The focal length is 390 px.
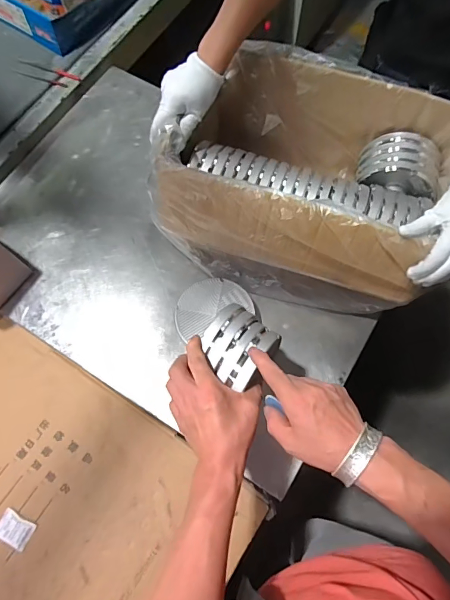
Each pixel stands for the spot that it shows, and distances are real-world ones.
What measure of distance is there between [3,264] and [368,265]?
1.975 feet

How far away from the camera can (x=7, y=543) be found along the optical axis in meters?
0.59

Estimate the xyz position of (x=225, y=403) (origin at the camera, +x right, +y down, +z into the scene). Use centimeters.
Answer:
(0.0, 11.7, 43.3)

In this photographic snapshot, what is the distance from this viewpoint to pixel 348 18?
171.5 cm

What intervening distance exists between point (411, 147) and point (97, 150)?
23.24 inches

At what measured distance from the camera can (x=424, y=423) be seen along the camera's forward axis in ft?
4.24

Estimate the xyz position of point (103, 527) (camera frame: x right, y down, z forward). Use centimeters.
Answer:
(-19.1, 35.9, 60.5)

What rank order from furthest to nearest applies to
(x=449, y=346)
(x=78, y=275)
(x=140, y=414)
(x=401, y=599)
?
(x=449, y=346), (x=78, y=275), (x=140, y=414), (x=401, y=599)

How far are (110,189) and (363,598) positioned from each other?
75.3 cm

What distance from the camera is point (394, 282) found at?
0.58 meters

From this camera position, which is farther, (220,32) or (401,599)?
(220,32)

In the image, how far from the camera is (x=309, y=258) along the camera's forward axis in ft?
1.99

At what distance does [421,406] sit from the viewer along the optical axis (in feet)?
4.29

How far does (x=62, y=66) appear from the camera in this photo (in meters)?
0.87

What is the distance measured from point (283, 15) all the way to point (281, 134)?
100.3 cm

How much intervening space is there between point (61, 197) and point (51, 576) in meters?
0.66

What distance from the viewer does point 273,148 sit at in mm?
718

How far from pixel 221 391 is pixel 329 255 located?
0.909 ft

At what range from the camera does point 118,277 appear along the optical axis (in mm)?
735

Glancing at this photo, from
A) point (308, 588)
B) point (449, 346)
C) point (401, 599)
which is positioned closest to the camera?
point (401, 599)

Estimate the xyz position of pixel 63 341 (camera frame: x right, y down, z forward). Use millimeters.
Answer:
(-285, 74, 691)

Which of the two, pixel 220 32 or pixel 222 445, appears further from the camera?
pixel 220 32

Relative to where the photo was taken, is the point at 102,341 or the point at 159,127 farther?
the point at 102,341
